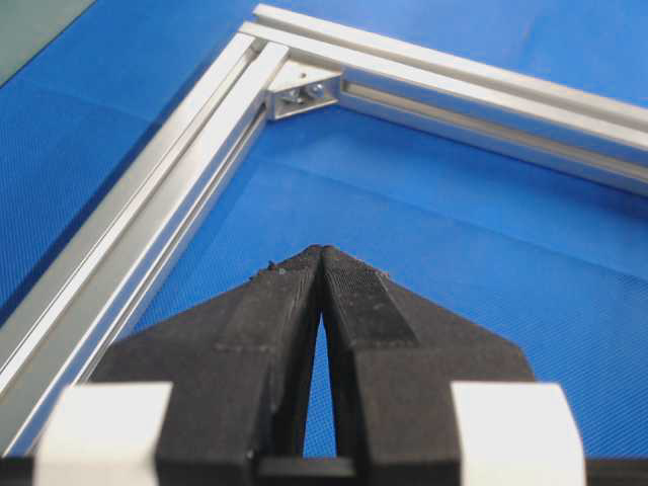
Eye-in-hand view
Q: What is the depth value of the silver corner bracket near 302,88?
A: ~0.311 metres
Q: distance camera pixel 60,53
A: ~0.347 metres
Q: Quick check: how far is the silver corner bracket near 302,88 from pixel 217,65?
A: ~0.043 metres
